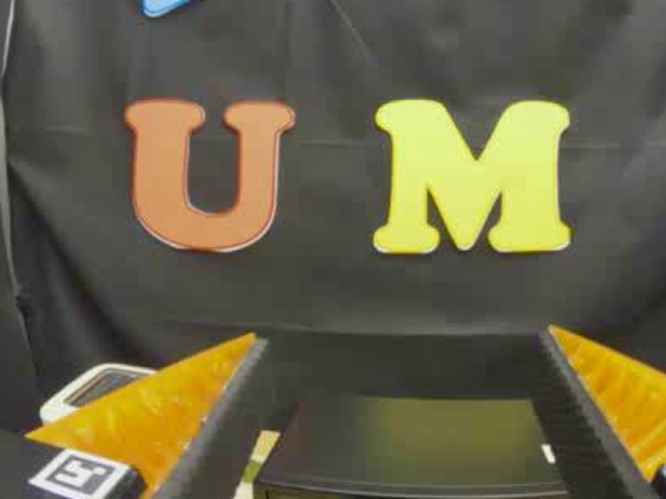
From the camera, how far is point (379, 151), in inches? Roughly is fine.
Maybe 36 in.

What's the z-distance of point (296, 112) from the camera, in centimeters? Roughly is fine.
The depth is 91 cm.

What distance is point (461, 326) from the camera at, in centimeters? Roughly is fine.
About 93 cm from the camera.

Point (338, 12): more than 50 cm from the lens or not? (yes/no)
Yes.

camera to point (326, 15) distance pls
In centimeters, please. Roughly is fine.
About 88 cm from the camera.

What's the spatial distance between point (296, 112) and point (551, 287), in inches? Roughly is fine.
Estimated: 23 in.

